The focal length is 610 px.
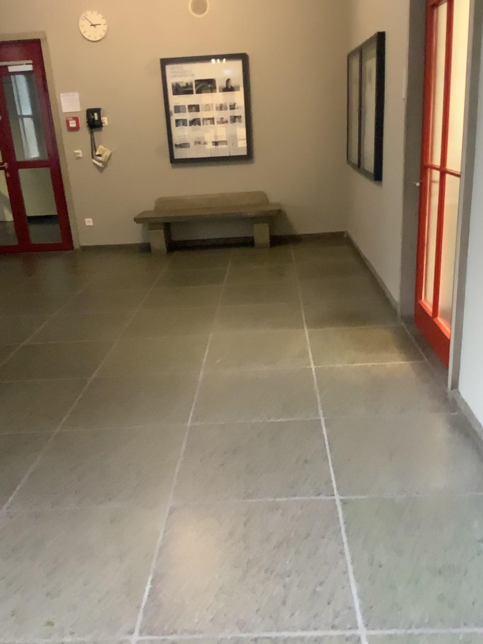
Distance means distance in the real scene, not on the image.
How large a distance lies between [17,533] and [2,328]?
275cm

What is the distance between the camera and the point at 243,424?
312 cm

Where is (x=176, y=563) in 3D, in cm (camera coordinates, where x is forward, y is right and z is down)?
(216, -23, 85)

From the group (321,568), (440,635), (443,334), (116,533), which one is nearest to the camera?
(440,635)

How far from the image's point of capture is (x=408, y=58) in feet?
13.1

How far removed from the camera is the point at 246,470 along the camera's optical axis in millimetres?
2707

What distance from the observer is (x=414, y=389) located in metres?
3.33

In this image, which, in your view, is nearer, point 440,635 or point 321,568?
point 440,635

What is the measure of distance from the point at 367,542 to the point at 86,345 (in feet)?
8.91

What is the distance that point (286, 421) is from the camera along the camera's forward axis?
3.11m

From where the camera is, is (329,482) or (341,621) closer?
(341,621)

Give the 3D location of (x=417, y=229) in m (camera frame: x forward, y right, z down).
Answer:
(3.79, 1.09, -0.57)

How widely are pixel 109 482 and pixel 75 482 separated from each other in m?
0.16

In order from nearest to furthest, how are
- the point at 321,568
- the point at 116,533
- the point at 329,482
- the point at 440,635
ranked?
1. the point at 440,635
2. the point at 321,568
3. the point at 116,533
4. the point at 329,482

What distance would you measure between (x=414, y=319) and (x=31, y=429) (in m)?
2.41

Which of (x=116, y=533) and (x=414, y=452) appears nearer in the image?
(x=116, y=533)

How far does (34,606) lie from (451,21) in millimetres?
3276

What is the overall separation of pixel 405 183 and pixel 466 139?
1325 millimetres

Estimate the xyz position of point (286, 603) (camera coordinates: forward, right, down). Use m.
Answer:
(1.94, 0.14, 0.90)

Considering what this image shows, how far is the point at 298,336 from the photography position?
4.22m

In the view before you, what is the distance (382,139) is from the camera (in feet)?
15.3

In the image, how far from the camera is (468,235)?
2.78 meters

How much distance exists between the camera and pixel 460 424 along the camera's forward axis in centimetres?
289
